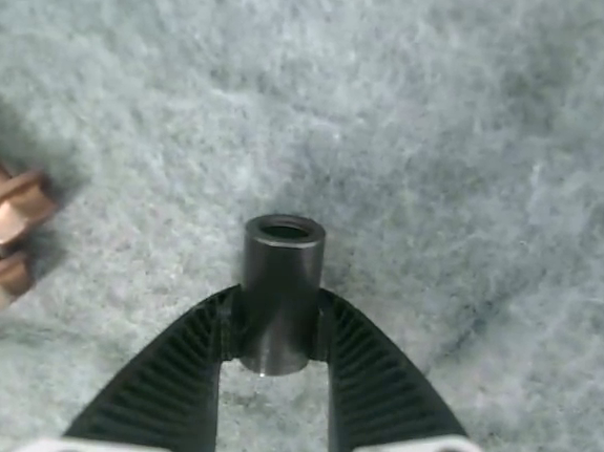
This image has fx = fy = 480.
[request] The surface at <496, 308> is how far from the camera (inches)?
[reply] 4.9 inches
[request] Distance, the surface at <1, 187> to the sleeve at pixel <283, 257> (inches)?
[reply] 2.5 inches
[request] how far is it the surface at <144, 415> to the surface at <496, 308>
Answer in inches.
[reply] 3.5 inches
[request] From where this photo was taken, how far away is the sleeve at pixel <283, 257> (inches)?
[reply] 3.9 inches
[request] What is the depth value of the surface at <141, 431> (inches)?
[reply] 3.1 inches
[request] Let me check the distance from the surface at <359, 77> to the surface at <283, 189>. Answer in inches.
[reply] 1.2 inches
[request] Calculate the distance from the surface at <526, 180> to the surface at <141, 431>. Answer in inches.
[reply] 3.8 inches
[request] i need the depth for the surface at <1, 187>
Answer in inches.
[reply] 4.0 inches
